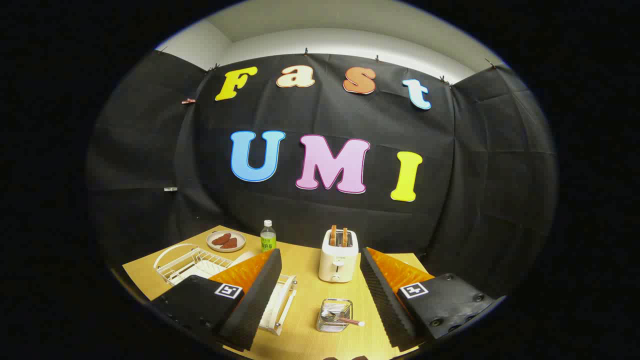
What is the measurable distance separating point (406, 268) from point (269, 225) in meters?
0.547

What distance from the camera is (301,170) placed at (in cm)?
78.1

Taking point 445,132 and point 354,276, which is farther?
point 445,132

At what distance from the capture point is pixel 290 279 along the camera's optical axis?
1.217ft

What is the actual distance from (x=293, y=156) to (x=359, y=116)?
41.2 centimetres

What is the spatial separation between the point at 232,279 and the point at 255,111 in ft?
3.049

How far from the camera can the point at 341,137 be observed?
0.766m

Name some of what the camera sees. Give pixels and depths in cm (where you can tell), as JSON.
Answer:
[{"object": "wooden table", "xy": [305, 273], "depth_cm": 54.4}, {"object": "white toaster", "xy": [338, 254], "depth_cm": 46.9}, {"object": "green label", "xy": [268, 237], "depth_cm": 55.4}, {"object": "small wire basket", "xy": [334, 315]}, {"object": "white wire dish rack", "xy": [192, 264]}, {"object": "pale plate", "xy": [240, 260]}]

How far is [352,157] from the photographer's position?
77.3 centimetres

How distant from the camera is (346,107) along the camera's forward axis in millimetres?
752

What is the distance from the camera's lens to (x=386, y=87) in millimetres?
735

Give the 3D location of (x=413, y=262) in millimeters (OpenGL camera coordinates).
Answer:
(412, -404, -600)

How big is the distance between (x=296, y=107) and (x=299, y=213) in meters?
0.629

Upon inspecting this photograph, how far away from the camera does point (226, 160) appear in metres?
0.784

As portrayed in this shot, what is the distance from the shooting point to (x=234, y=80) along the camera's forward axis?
2.412 feet

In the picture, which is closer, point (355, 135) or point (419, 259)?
point (355, 135)

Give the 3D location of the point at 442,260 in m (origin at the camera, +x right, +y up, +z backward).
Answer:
(0.716, -0.514, -0.706)

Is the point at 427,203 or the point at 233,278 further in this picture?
the point at 427,203
